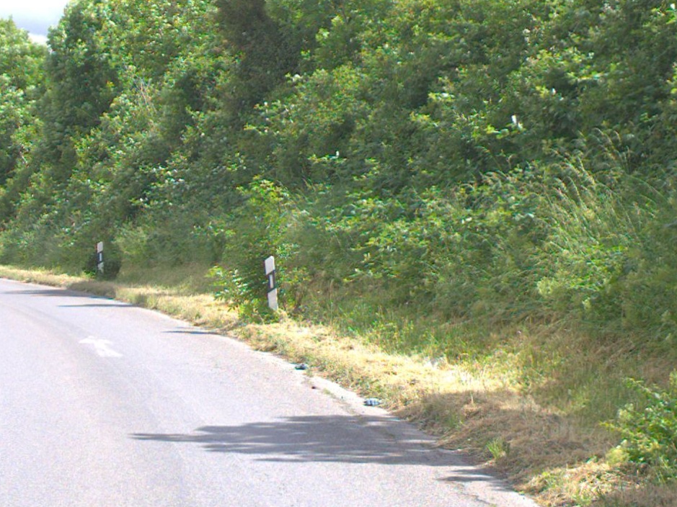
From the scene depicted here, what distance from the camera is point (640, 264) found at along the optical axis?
67.1 ft

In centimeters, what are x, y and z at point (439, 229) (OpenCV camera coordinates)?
(117, -28, 2881)

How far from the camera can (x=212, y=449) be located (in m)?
17.3

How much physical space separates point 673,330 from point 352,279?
54.3 ft

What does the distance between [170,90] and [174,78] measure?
0.88m

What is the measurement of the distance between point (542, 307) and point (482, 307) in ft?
7.95

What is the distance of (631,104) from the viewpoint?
26421 millimetres

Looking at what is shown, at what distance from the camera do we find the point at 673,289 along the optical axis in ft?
62.6

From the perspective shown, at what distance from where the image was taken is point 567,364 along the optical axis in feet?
69.1

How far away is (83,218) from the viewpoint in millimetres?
74371

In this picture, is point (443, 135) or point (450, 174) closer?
point (450, 174)

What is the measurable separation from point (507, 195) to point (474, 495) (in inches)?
489

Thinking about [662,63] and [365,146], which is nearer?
[662,63]

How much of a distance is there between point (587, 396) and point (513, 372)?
317 cm

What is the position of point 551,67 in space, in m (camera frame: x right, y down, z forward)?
(2.62, -2.28, 30.62)

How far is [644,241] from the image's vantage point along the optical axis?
22271 mm

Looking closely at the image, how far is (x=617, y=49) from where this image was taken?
28003 mm

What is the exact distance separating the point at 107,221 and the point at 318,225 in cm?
2604

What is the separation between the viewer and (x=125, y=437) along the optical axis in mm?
17658

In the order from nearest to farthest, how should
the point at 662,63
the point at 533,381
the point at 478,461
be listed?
the point at 478,461
the point at 533,381
the point at 662,63

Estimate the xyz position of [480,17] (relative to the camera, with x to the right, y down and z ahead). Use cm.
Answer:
(211, -350, 3698)

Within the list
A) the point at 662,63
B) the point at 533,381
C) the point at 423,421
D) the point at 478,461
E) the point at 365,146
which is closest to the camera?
the point at 478,461

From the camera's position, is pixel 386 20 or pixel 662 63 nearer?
pixel 662 63
